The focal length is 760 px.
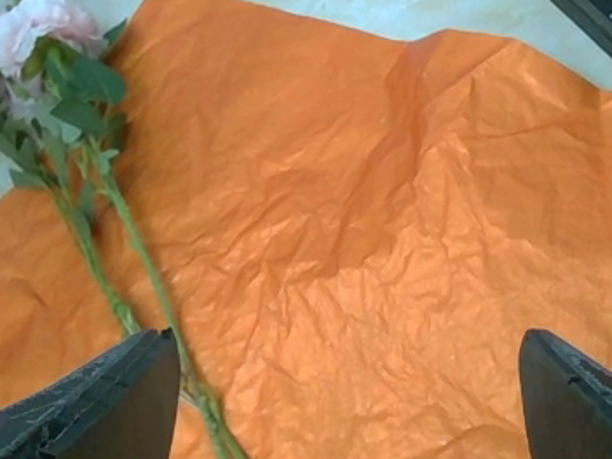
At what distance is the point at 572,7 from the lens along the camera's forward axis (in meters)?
0.41

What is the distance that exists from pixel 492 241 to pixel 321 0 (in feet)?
0.80

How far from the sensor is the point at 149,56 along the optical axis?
1.899ft

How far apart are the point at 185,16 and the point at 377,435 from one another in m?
0.36

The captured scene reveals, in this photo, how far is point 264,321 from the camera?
424 millimetres

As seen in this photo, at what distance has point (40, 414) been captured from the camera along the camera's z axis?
0.10 meters

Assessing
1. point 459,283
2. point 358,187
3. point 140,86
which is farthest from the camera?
point 140,86

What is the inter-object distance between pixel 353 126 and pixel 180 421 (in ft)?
0.65

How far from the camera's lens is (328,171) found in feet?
1.48

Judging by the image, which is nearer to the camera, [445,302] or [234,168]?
[445,302]

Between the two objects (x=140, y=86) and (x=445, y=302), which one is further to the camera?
(x=140, y=86)

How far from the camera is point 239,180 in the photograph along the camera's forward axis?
0.48 m

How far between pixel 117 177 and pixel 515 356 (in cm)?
31.0

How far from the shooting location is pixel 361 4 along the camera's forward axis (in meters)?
0.51

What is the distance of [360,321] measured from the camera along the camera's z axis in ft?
1.29

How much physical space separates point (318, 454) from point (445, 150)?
0.548ft

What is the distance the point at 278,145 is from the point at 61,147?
0.531 ft

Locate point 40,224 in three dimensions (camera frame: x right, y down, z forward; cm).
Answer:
(-18.6, -0.4, 54.9)

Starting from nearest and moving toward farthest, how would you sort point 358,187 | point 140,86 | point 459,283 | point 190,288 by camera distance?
point 459,283 < point 358,187 < point 190,288 < point 140,86

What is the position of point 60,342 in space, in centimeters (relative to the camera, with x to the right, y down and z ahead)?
(-15.3, 7.1, 48.4)

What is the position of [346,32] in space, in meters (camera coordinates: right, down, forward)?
(0.028, -0.130, 0.499)

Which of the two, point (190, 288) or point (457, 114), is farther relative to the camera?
point (190, 288)

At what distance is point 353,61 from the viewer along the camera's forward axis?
484 millimetres
